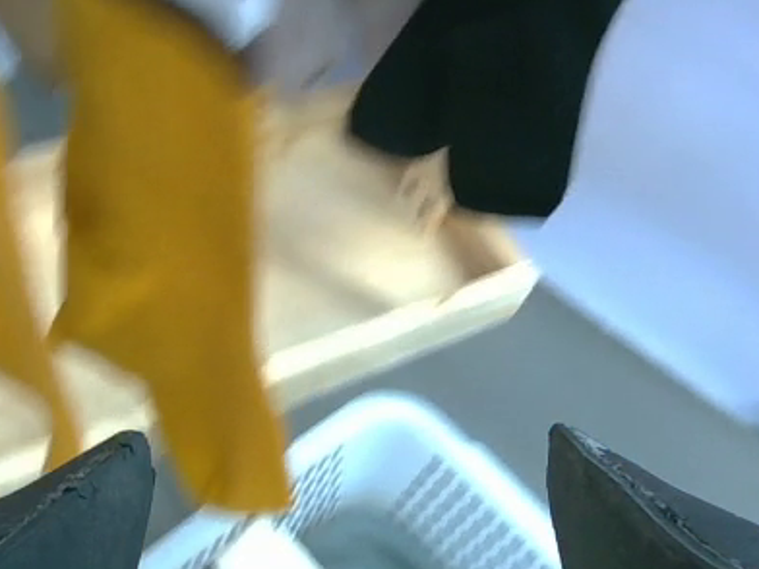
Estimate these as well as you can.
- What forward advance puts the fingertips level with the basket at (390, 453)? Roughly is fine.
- 16cm
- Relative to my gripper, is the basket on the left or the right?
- right
